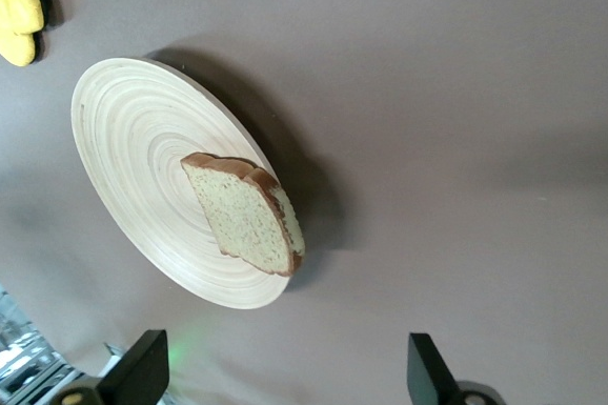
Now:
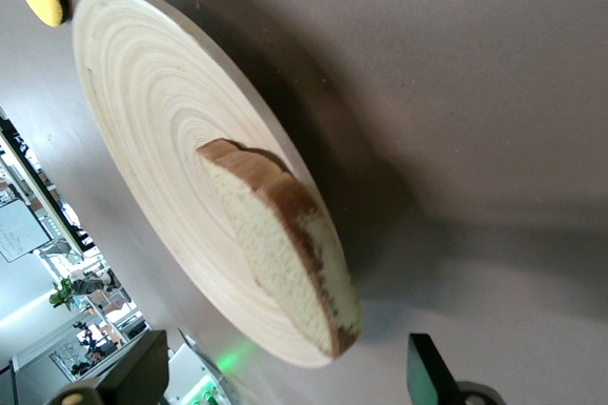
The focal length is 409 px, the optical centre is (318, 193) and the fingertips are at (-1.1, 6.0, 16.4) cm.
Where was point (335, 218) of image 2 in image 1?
[286, 191]
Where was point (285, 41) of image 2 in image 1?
[247, 92]
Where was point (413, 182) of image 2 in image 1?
[328, 171]
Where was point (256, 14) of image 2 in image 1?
[228, 76]
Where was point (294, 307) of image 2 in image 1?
[260, 253]
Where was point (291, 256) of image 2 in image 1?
[266, 212]
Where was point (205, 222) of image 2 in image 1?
[171, 217]
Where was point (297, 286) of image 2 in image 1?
[267, 233]
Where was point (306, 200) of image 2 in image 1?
[273, 181]
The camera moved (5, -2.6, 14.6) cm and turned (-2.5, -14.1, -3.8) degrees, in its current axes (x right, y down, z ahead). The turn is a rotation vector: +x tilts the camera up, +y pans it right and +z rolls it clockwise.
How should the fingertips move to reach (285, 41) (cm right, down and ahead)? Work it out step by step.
Same point in image 1: (247, 92)
Lens distortion: small
With the camera's turn undone = (247, 92) rotated by (2.5, 14.1, 3.8) degrees = (356, 73)
Parallax in x = 356 - 285 = 71 px
Pixels from centre = 356 - 318 = 38 px
Depth = (focal length · move right - pixels from centre · move ahead) / parallax = (409 · 5 - 38 · 14.6) / 71 = (2045 - 554.8) / 71 = 1490.2 / 71 = 21.0 cm
Right of the camera = (x - centre x) · depth / focal length = (285 - 318) · 21.0 / 409 = -1.7 cm
Down from the camera = (y - centre y) · depth / focal length = (41 - 193) · 21.0 / 409 = -7.8 cm
From the fingertips = (right, down, depth) - fingertips = (-1.7, -7.8, 21.0) - (-1.1, 6.0, 16.4) = (-0.6, -13.8, 4.6) cm
Between the fingers? no
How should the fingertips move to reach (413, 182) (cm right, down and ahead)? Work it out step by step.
Same point in image 1: (328, 171)
Lens distortion: small
With the camera's turn undone = (328, 171) rotated by (2.5, 14.1, 3.8) degrees = (434, 156)
Parallax in y = 156 - 182 = -26 px
Pixels from centre = 156 - 193 = -37 px
Depth = (focal length · move down - pixels from centre · move ahead) / parallax = (409 · (-2.6) - (-37) · 14.6) / (-26) = (-1063.4 - (-540.2)) / (-26) = -523.2 / (-26) = 20.1 cm
Right of the camera = (x - centre x) · depth / focal length = (413 - 318) · 20.1 / 409 = 4.7 cm
Down from the camera = (y - centre y) · depth / focal length = (182 - 193) · 20.1 / 409 = -0.5 cm
From the fingertips = (right, down, depth) - fingertips = (4.7, -0.5, 20.1) - (-1.1, 6.0, 16.4) = (5.8, -6.5, 3.7) cm
Between the fingers? no
